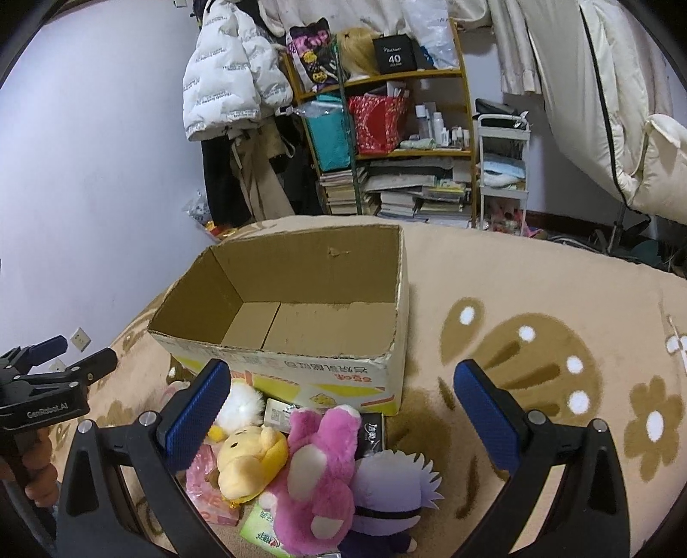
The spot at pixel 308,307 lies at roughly 341 mm from the camera.
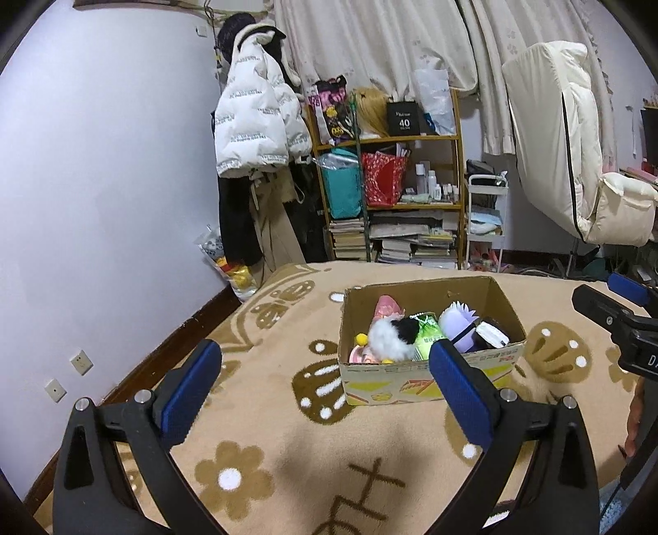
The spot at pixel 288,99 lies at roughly 930 mm from the camera.
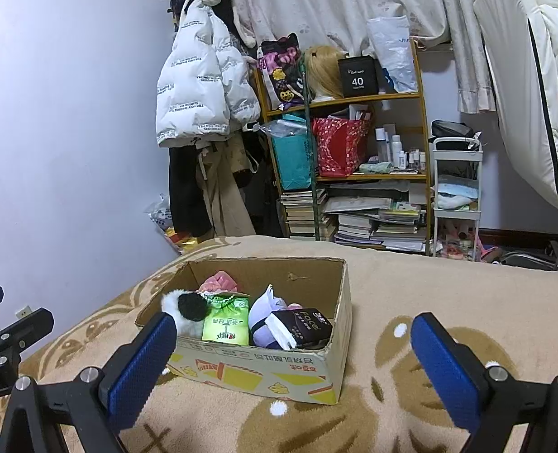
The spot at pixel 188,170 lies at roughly 1207 mm from the camera.
